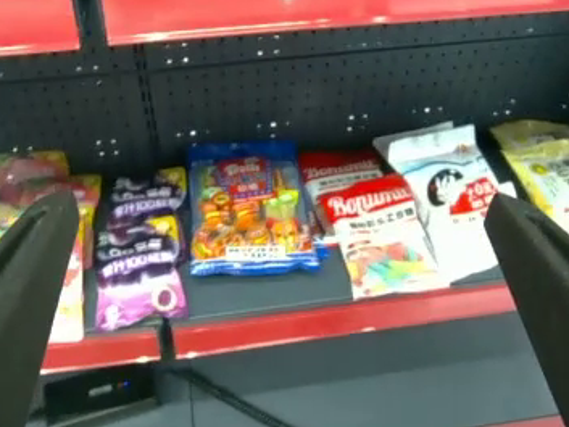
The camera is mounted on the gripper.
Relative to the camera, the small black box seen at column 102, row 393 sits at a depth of 35.2 inches.
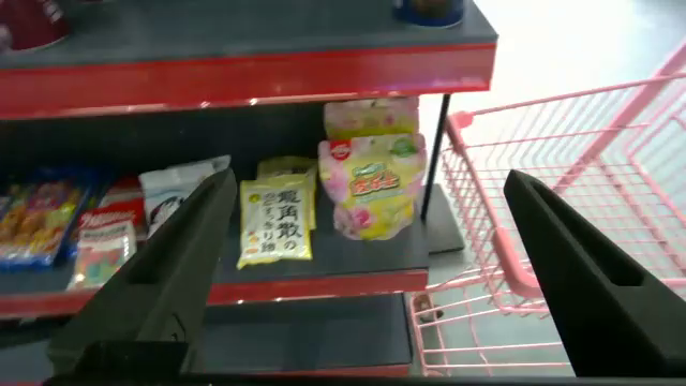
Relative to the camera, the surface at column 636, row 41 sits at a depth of 84.6 inches.
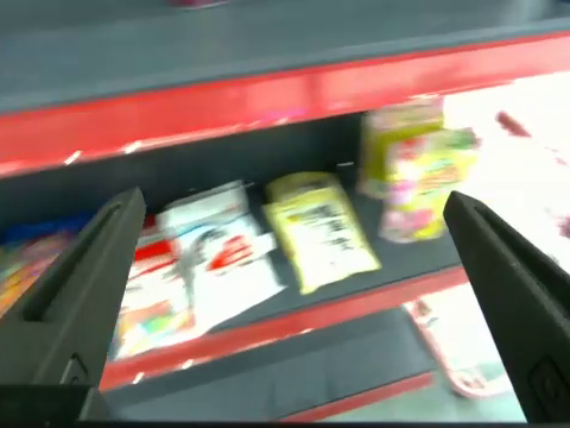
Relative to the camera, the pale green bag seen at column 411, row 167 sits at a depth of 24.3 inches.
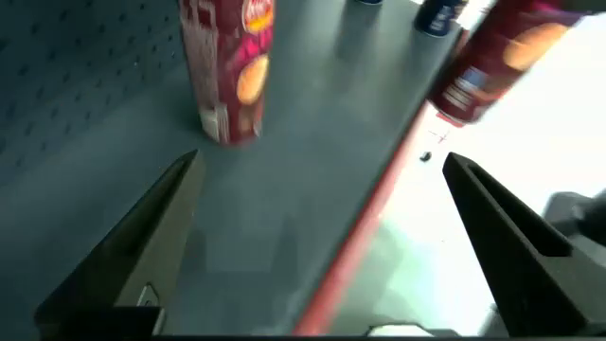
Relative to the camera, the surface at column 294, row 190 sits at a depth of 12.7 inches.
